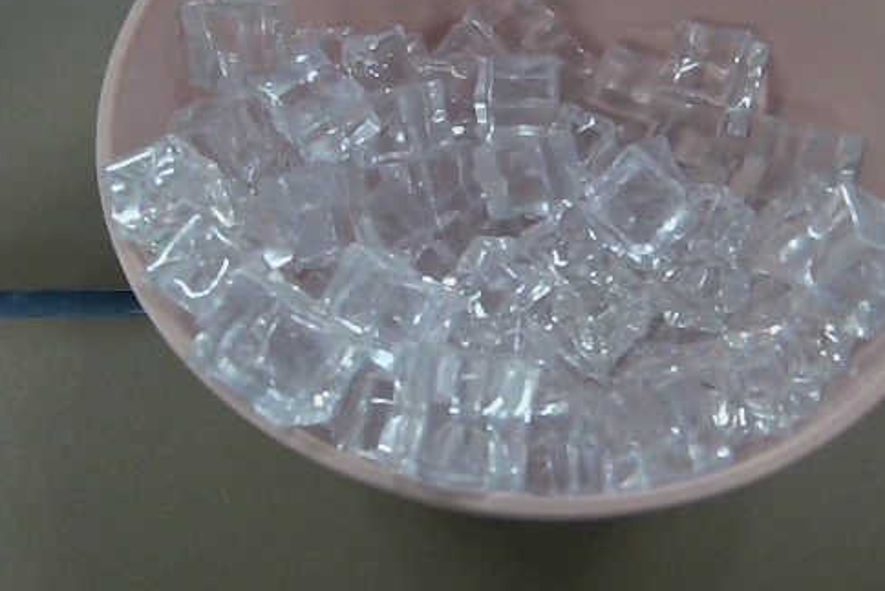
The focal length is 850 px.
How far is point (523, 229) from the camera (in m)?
0.236
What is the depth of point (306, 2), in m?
0.259
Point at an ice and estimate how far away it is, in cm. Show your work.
Pixel: (234, 32)
Edges: (185, 42), (277, 42)
Apparent span = 277 - 185 = 92 px
Physical span ≈ 2.5 cm
Depth = focal length · physical span / apparent span = 850 · 2.5 / 92 = 23.1 cm
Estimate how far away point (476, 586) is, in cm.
23.4
